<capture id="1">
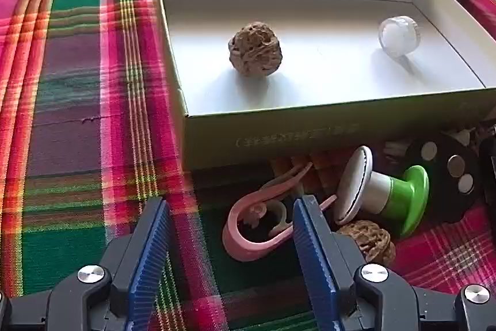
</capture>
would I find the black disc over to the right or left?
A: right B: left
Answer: A: right
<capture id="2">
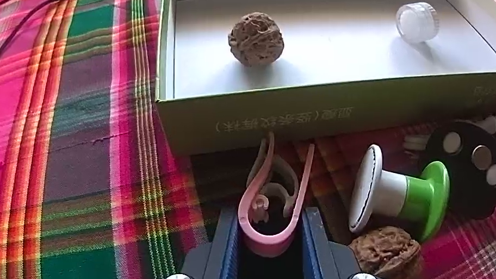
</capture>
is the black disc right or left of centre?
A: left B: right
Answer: B: right
